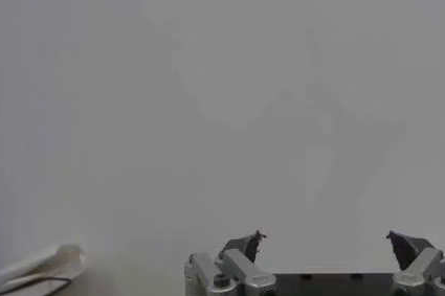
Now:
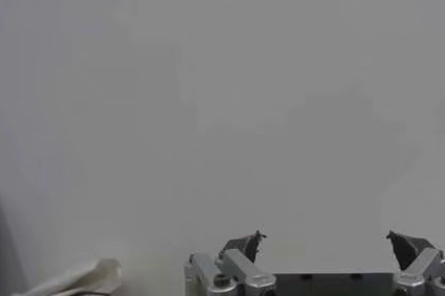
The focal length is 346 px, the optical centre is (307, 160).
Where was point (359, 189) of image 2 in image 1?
[325, 177]
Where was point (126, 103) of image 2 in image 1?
[91, 86]
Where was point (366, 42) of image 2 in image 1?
[334, 34]
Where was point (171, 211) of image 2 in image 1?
[137, 197]
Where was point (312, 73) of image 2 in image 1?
[281, 63]
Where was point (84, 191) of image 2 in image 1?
[46, 176]
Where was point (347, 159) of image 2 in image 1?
[313, 147]
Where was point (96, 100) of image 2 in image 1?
[60, 83]
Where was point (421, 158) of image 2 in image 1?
[384, 148]
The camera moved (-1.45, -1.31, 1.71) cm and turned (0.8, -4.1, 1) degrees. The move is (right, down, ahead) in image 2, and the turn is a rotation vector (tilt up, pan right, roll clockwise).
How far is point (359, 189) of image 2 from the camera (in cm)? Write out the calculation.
In image 1: (325, 177)
Lens distortion: small
Corrected for the turn = (325, 177) rotated by (-0.8, 4.1, -1) degrees = (350, 181)
Shift in x = 350 - 359 = -9 px, too small to triangulate
Depth by eye ≈ 62.8 cm
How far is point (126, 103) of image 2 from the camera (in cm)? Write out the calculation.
In image 1: (91, 86)
Lens distortion: small
Corrected for the turn = (91, 86) rotated by (-0.8, 4.1, -1) degrees = (123, 97)
Shift in y = 97 - 103 = -6 px, too small to triangulate
Depth by eye ≈ 61.3 cm
